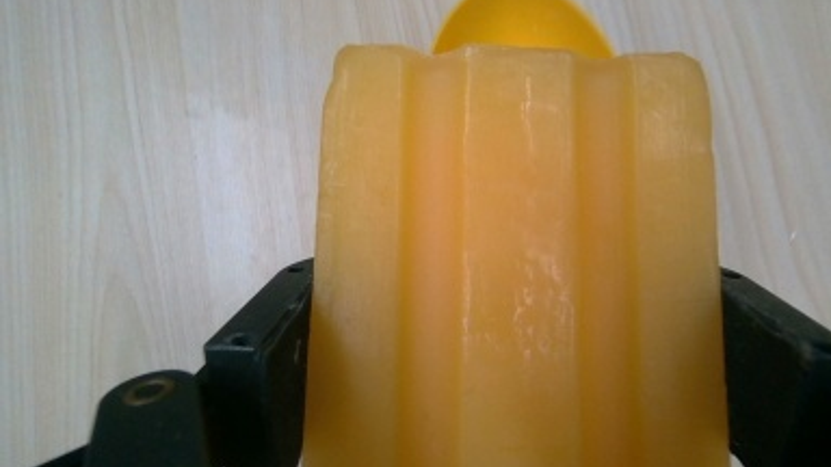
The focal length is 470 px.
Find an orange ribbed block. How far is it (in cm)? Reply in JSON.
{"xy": [518, 282], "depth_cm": 7.3}
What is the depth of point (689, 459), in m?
0.073
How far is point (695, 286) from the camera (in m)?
0.076
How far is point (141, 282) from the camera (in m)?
0.201
